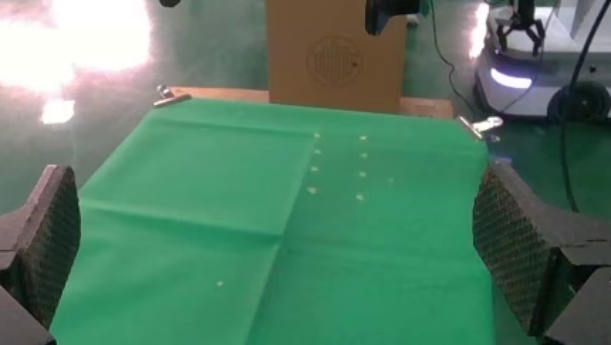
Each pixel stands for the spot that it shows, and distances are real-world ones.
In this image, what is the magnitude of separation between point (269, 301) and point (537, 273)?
0.62 m

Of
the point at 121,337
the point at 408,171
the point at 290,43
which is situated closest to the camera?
the point at 121,337

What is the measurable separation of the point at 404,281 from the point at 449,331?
84 mm

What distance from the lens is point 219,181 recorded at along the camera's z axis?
914mm

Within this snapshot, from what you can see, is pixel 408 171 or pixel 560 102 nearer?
pixel 408 171

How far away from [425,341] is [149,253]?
13.77 inches

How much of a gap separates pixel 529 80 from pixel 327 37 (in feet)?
2.44

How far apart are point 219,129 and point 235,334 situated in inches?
16.51

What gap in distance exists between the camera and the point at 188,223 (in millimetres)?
834

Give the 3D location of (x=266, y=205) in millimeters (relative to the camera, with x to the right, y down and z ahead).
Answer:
(-57, 46, 876)

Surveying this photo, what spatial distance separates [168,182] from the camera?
0.90m

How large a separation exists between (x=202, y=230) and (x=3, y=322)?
29.06 inches

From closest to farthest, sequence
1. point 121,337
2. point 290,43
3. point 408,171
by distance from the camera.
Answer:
point 121,337, point 408,171, point 290,43

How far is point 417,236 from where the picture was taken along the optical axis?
841 mm

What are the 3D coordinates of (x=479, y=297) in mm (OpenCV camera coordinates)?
(202, 147, 761)

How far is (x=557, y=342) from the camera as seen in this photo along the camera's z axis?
0.10 metres

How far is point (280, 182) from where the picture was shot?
0.92m

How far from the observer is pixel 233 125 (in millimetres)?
1035

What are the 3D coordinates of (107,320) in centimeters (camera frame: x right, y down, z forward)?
(-22.8, 17.0, 69.6)

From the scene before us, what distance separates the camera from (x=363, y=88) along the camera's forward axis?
1.73m

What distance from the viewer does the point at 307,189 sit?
905 millimetres

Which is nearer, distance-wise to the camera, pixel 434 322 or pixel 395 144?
pixel 434 322
